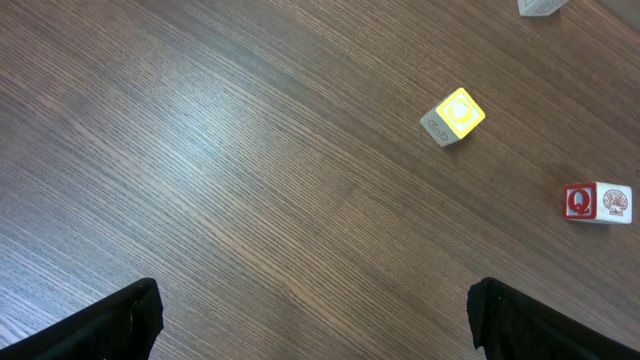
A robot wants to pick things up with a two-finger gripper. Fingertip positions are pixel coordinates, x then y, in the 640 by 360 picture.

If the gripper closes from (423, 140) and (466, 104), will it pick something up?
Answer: Yes

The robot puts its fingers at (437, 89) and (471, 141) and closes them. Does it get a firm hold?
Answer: Yes

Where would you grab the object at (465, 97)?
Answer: [[423, 101], [466, 142]]

